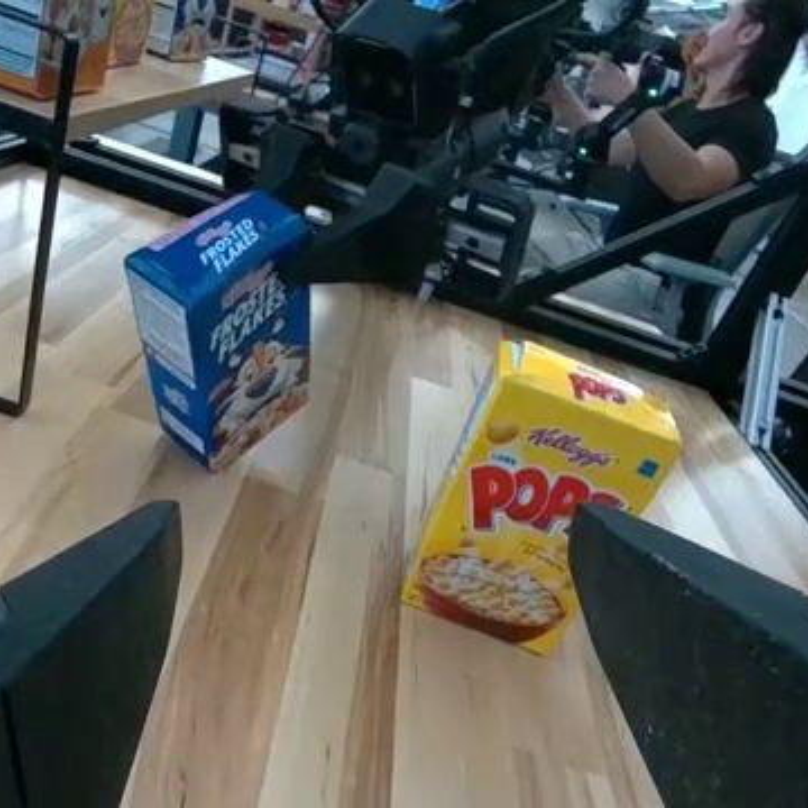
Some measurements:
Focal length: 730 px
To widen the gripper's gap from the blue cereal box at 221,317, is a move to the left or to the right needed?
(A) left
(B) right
B
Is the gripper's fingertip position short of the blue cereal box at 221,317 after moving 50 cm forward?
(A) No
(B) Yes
A
